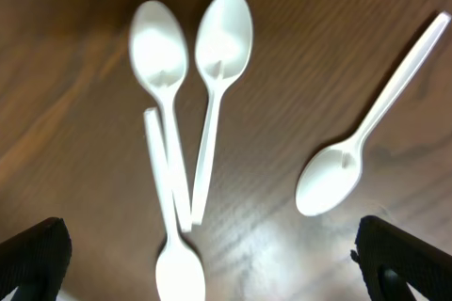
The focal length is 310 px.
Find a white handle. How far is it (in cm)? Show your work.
Position in the image: (420, 51)
Edge pixels: (355, 143), (446, 13)
Span in the image = sqrt((446 - 355)^2 + (143 - 13)^2) = 159 px
True span ≈ 10.6 cm
Depth = focal length * true span / span in the image = 310 * 10.6 / 159 = 20.7 cm
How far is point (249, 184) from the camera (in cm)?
23.1
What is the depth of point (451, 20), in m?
0.207
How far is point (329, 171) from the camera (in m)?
0.225
